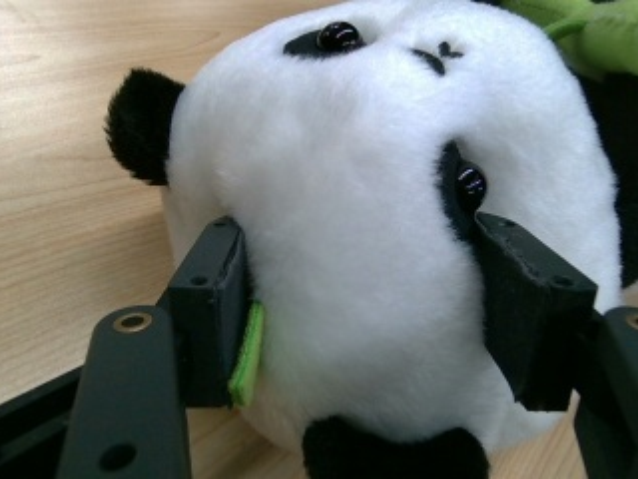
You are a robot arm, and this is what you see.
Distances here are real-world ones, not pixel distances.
Q: How much distance lies between pixel (553, 170) and pixel (549, 84), point to point?
A: 1.7 cm.
Q: Quick one: depth of pixel (543, 252)?
A) 15.6 cm B) 33.4 cm C) 7.3 cm D) 3.4 cm
A: C
Q: In the actual world, pixel (308, 388) is how far from pixel (327, 208)?
A) 7.6 cm B) 1.6 cm C) 3.5 cm
A: C
Q: depth of pixel (587, 164)
A) 5.2 cm B) 8.8 cm
A: B
Q: How much distance separates the camera from pixel (509, 218)?
A) 2.1 cm B) 1.0 cm C) 4.2 cm D) 8.8 cm
A: D
Q: Pixel (308, 388) is how far from the camera?
A) 4.2 cm B) 8.4 cm
A: B
Q: depth from camera for pixel (327, 208)
A) 15.2 cm B) 2.1 cm C) 7.9 cm D) 4.1 cm
A: C
